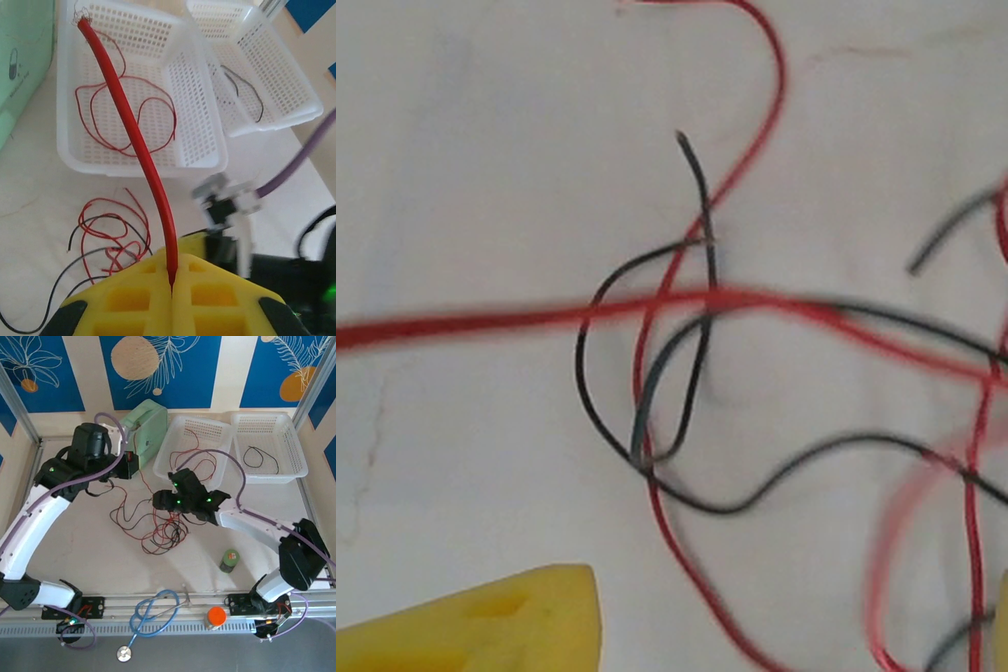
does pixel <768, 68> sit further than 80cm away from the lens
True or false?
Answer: False.
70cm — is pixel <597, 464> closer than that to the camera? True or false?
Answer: True.
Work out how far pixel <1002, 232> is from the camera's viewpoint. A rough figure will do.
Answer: 24cm, roughly.
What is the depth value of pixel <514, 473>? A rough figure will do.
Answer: Depth: 36cm.
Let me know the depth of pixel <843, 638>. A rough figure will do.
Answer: Pixel <843, 638> sits about 25cm away.
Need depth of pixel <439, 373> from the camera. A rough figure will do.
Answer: I'd estimate 41cm.
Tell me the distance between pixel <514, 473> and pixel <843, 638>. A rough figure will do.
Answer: About 17cm.
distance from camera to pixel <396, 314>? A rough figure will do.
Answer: It's 44cm away.
